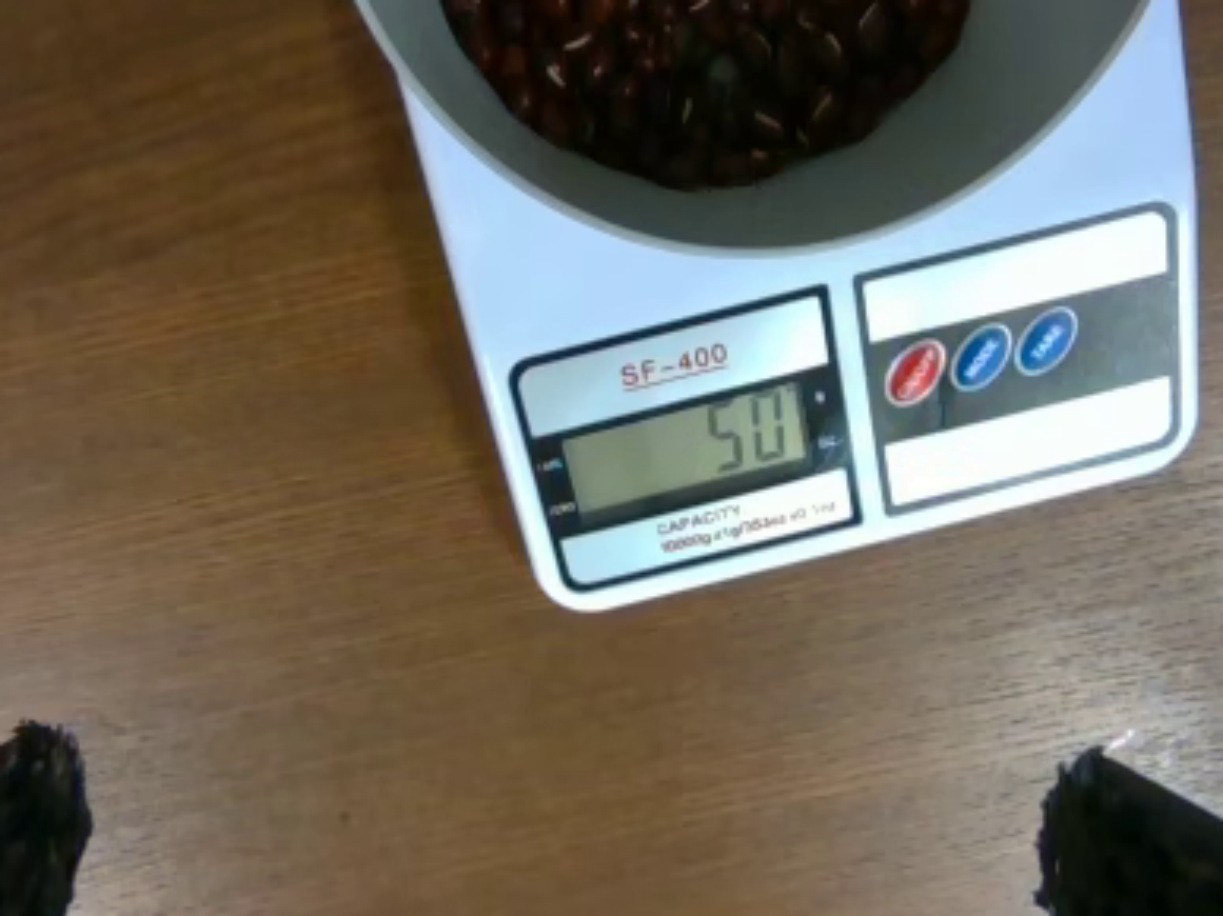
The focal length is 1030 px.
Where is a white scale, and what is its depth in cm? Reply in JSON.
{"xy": [766, 409], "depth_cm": 22.0}
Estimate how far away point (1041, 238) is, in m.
0.21
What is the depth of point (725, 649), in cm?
25.3
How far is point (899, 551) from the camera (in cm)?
25.0
